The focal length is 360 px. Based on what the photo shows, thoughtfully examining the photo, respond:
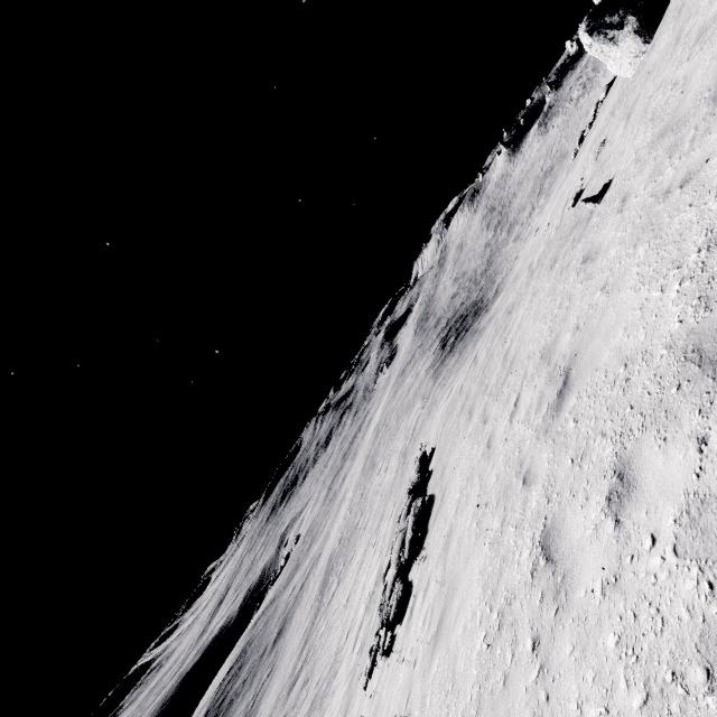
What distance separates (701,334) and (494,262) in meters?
55.0

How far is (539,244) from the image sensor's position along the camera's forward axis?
20375 millimetres

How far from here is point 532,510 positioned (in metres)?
4.26

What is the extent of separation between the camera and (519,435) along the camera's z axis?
6.03 meters

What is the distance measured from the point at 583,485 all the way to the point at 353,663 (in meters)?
20.7

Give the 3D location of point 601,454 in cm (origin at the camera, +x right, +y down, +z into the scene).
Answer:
(230, 91, 340)

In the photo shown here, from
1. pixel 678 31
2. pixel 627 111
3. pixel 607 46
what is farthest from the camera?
pixel 607 46

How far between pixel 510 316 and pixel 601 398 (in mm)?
10983

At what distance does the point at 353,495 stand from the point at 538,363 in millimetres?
42521

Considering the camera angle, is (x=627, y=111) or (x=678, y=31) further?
(x=627, y=111)

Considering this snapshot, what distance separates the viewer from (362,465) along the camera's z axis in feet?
169

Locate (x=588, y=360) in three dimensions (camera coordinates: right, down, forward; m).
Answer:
(3.00, 0.02, 4.68)

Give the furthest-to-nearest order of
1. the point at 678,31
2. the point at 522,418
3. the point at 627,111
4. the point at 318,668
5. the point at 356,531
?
the point at 356,531 > the point at 318,668 > the point at 627,111 > the point at 678,31 > the point at 522,418

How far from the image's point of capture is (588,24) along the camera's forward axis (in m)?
12.7

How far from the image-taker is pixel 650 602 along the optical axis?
7.04 feet

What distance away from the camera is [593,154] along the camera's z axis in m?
14.6

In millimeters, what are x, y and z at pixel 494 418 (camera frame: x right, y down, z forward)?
(3106, 1368, 8180)

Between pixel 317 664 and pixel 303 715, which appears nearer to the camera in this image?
pixel 303 715

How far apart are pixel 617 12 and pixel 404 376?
52327mm

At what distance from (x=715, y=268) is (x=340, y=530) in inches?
1811

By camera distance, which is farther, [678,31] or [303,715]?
[303,715]

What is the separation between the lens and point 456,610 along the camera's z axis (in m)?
5.15

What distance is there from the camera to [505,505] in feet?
16.9
